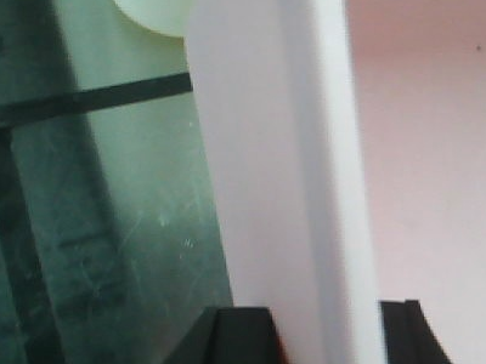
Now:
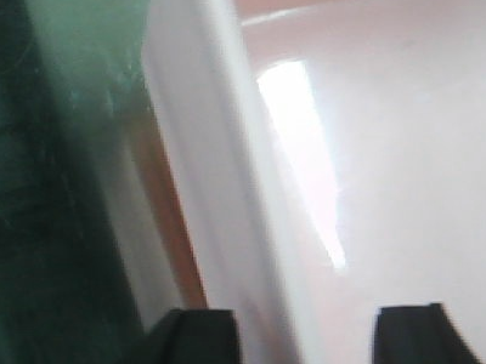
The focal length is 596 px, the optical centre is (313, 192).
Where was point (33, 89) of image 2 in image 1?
[115, 209]
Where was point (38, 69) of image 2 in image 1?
[118, 197]
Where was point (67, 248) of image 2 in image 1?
[135, 310]
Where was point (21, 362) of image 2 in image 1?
out of view
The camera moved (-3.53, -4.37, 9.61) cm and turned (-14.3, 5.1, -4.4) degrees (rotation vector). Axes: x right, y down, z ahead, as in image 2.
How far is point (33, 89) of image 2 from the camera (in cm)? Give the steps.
In image 1: (115, 209)
Lens distortion: small
Corrected for the turn = (115, 209) rotated by (14.3, -5.1, 4.4) degrees = (52, 37)
Shift in y = 37 - 89 = -52 px
Pixels from centre = 37 - 192 = -155 px
Depth = (focal length * move down - pixels from centre * move ahead) / shift = (596 * (-4.37) - (-155) * 9.61) / (-52) = (-2604.52 - (-1489.55)) / (-52) = -1114.97 / (-52) = 21.4 cm
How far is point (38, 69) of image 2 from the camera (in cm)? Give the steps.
In image 1: (118, 197)
Lens distortion: small
Corrected for the turn = (118, 197) rotated by (14.3, -5.1, 4.4) degrees = (56, 24)
Shift in y = 24 - 69 = -45 px
Pixels from centre = 24 - 192 = -168 px
Depth = (focal length * move down - pixels from centre * move ahead) / shift = (596 * (-4.37) - (-168) * 9.61) / (-45) = (-2604.52 - (-1614.48)) / (-45) = -990.04 / (-45) = 22.0 cm
